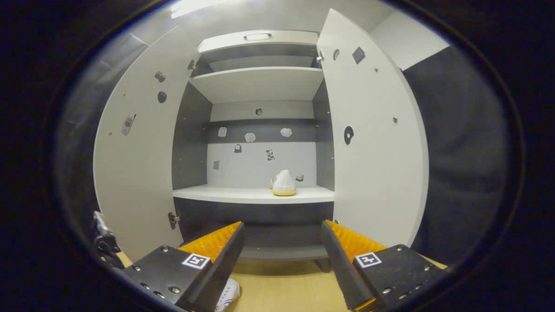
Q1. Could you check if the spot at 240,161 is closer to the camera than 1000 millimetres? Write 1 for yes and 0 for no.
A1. 1

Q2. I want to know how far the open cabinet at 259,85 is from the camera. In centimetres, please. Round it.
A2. about 53 centimetres

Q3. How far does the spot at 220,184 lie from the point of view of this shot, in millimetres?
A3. about 626 millimetres

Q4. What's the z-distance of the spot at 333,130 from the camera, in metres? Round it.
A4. about 0.37 metres

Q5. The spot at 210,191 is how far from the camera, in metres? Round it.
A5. about 0.43 metres

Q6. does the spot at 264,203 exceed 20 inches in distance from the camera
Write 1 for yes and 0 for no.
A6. 0

